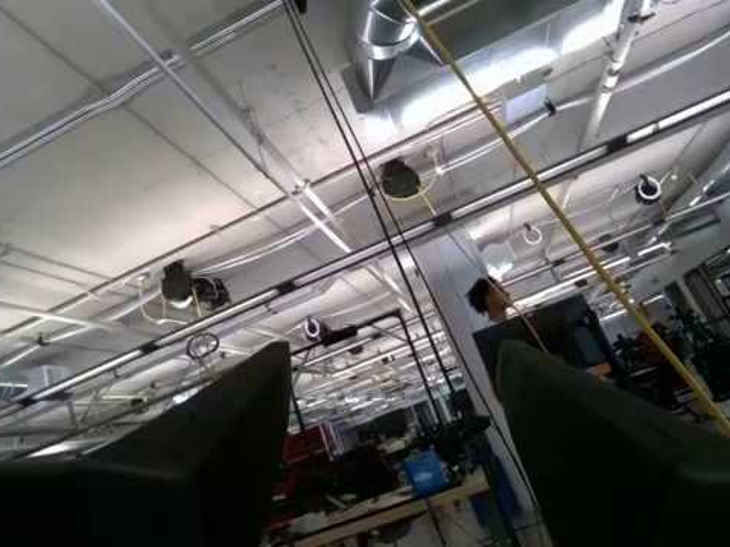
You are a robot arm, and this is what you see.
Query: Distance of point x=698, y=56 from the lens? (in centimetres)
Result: 366.7 cm
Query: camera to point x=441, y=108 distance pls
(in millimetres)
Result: 2730 mm
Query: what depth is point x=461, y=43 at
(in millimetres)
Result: 2376 mm
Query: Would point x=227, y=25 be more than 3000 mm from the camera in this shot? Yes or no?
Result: no
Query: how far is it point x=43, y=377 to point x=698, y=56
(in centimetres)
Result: 615.6 cm
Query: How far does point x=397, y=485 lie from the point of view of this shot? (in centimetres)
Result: 261.1 cm
